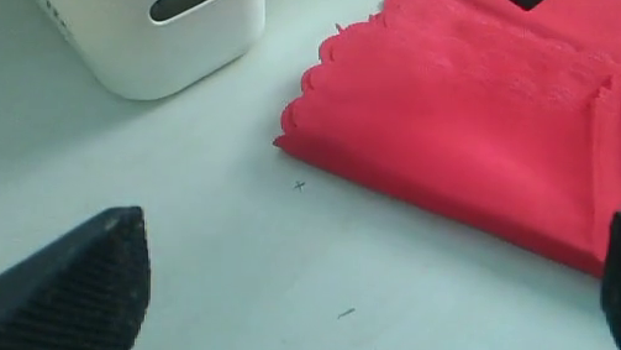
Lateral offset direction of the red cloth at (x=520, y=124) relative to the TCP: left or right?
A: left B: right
B
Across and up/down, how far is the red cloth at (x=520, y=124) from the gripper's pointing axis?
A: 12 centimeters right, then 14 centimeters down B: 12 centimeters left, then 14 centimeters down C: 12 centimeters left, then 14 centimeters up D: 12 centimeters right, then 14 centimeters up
A
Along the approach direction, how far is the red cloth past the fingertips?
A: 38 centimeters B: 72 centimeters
A
